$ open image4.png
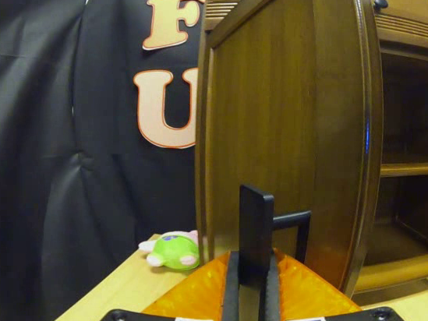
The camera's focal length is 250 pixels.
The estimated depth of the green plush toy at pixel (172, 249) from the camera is 59.9 cm.
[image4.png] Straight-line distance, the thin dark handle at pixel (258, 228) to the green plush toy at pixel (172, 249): 54.4 cm.
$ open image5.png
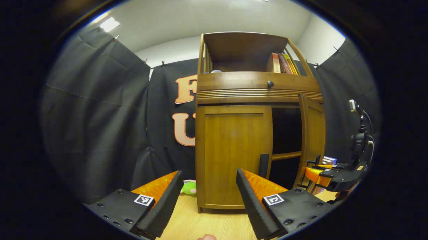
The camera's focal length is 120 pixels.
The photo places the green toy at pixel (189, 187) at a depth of 56.5 cm.
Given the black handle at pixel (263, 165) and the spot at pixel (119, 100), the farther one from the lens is the spot at pixel (119, 100).
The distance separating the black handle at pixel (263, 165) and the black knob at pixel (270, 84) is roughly 33.6 cm.
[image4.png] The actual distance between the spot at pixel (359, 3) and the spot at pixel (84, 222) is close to 104.8 cm.
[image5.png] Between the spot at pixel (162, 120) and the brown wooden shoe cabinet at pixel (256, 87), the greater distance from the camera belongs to the spot at pixel (162, 120).
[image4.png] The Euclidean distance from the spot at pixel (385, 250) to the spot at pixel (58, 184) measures 105.5 cm.
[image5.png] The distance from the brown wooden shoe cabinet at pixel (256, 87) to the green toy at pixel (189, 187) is 69.9 cm.
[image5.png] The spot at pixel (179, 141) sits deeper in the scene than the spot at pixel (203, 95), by 51.5 cm.
